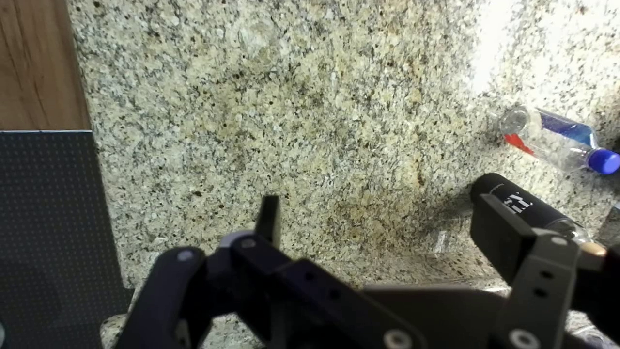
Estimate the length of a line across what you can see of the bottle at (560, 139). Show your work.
Actual size ≈ 7.4 cm
Edges: (552, 164), (568, 119)
Size in the image = √((568 − 552)² + (164 − 119)²) = 48 px
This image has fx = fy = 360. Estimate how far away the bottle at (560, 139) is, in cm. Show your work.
Distance from the camera = focal length × actual size / size in the image = 360 × 7.4 / 48 = 55.5 cm
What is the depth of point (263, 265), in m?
0.103
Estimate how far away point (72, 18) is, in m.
0.428
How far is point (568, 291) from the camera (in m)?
0.087
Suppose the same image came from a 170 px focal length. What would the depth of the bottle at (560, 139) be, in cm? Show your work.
Distance from the camera = focal length × actual size / size in the image = 170 × 7.4 / 48 = 26.2 cm
